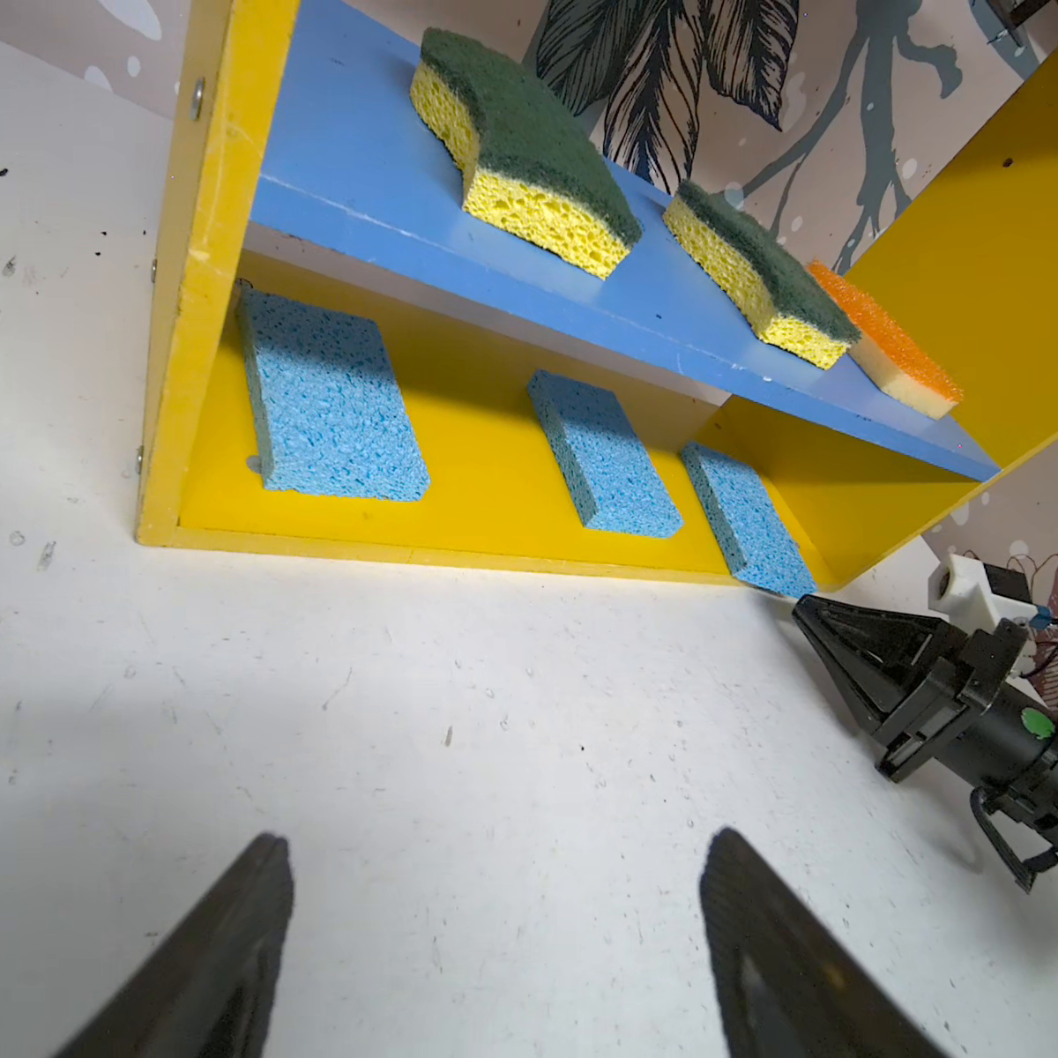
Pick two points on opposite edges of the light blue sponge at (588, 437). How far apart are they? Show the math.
Real size ≈ 12.3 cm
Endpoints: (556, 375), (640, 535)
Apparent size = √((640 − 556)² + (535 − 375)²) = 181 px
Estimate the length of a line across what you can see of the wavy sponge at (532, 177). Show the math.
Real size ≈ 10.4 cm
Endpoints: (421, 61), (616, 264)
Apparent size = √((616 − 421)² + (264 − 61)²) = 281 px
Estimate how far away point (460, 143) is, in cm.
21.5
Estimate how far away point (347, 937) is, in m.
0.18
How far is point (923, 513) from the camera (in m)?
0.45
